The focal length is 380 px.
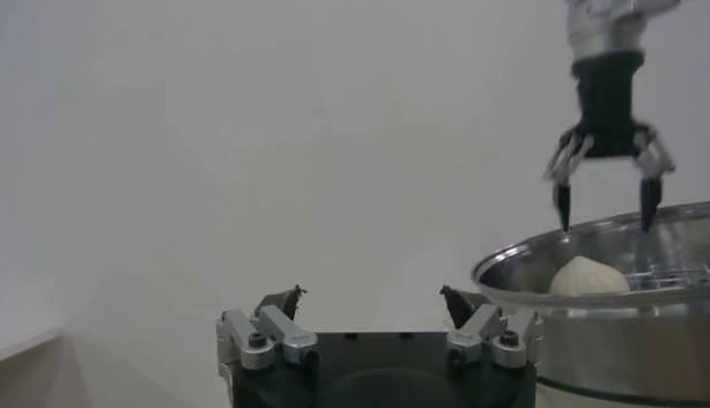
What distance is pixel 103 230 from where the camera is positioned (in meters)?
0.65

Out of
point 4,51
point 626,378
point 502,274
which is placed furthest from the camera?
point 4,51

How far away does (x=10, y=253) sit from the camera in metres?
0.65

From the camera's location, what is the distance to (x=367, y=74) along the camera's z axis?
25.59 inches

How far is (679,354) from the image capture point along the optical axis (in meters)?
0.23

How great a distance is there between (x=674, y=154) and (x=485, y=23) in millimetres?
411

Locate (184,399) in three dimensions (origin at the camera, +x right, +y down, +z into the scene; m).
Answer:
(-0.305, 0.348, 0.669)

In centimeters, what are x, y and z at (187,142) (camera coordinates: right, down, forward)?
(-28.5, -10.4, 64.6)

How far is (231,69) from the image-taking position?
0.64 m

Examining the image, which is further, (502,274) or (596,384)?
(502,274)

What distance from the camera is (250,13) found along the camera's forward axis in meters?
0.64

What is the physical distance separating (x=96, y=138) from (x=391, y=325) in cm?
60.3

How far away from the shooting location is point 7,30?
0.63m

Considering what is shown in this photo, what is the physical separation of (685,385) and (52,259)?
0.84 metres

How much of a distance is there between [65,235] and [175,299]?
8.58 inches

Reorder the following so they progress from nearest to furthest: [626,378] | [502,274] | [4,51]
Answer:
[626,378] → [502,274] → [4,51]

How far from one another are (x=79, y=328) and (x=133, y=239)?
185mm

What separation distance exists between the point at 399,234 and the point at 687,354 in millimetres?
455

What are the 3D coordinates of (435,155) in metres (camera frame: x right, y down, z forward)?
(0.139, -0.084, 0.660)

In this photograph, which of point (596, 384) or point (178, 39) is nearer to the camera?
point (596, 384)

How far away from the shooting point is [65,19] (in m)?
0.63

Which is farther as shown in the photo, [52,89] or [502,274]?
[52,89]

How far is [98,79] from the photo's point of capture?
638 mm
